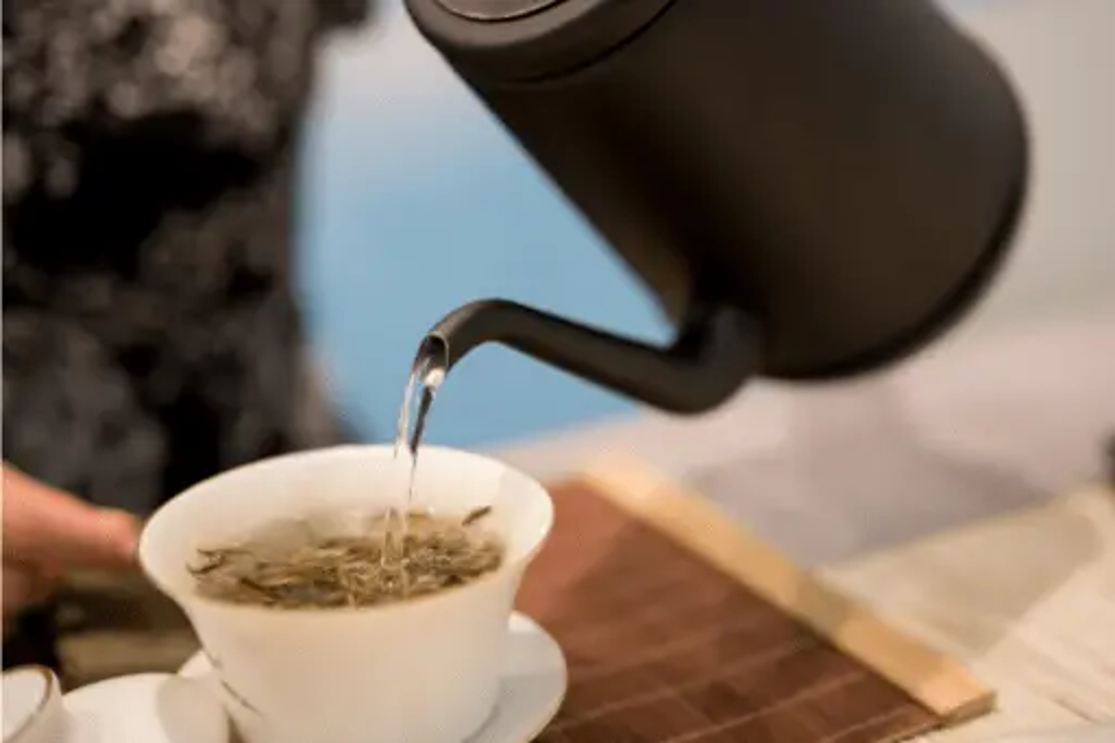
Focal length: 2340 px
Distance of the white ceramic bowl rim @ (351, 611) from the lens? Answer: 54.8 cm, roughly.
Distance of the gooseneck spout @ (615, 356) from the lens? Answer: 62.4 cm, roughly.
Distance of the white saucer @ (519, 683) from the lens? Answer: 61.2 cm, roughly.
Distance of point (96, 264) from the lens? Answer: 82.2 cm, roughly.
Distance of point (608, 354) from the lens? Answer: 62.1 cm, roughly.
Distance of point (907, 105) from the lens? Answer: 65.4 cm, roughly.
